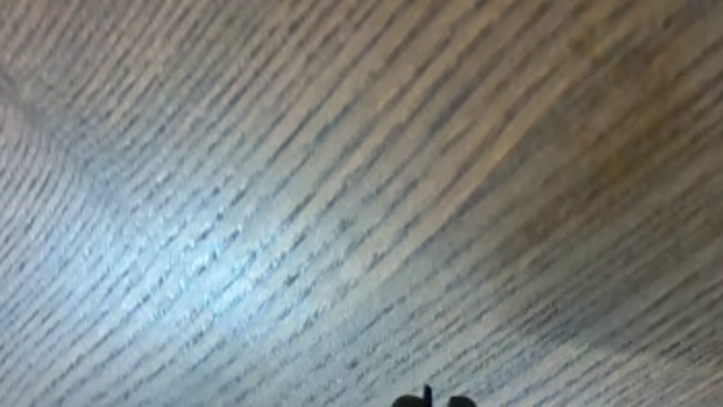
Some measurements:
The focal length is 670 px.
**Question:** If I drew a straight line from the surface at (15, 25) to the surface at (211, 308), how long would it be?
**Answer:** 6.1 cm.

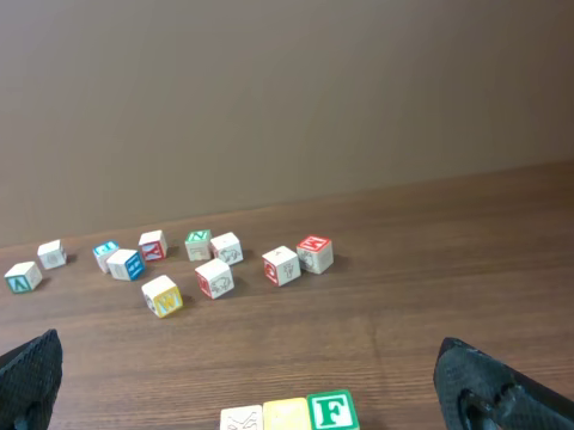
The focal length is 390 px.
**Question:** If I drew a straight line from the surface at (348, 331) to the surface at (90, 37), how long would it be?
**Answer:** 51.1 cm.

